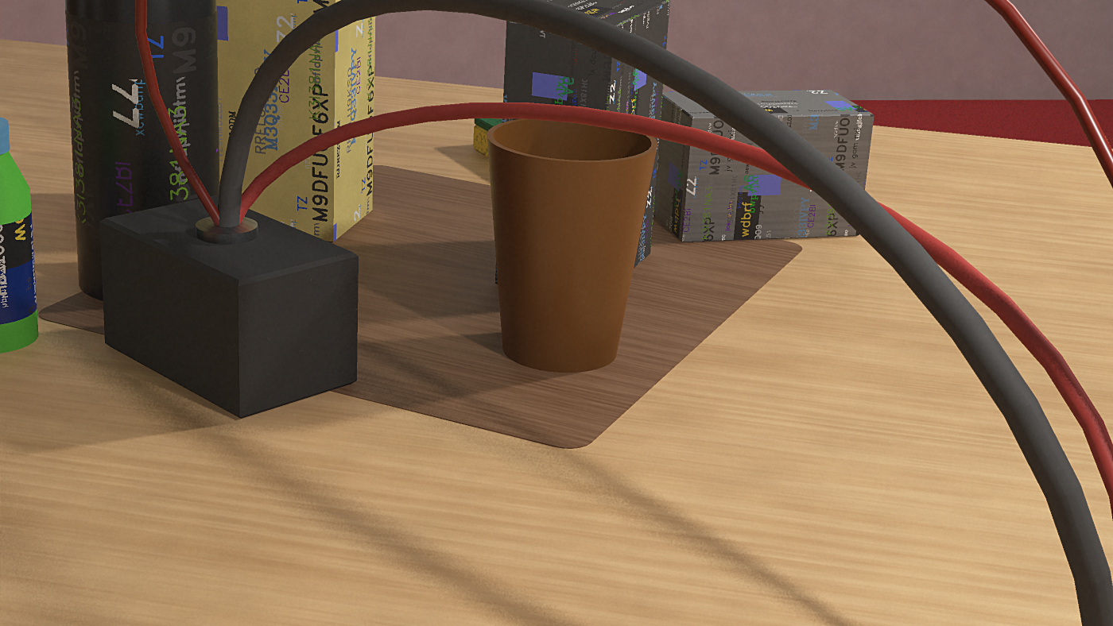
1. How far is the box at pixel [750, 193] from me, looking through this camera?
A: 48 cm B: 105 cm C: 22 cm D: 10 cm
B
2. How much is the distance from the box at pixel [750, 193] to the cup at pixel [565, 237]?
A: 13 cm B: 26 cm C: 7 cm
B
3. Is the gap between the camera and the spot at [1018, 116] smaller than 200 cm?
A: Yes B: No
B
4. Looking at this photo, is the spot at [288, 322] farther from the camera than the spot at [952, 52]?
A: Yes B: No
B
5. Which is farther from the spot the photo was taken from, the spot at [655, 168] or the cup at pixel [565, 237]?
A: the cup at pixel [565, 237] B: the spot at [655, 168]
B
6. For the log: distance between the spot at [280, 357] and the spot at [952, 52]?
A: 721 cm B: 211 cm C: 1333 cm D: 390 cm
D
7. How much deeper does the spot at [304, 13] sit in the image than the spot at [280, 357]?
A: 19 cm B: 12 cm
A
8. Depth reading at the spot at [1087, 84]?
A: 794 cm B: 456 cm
B
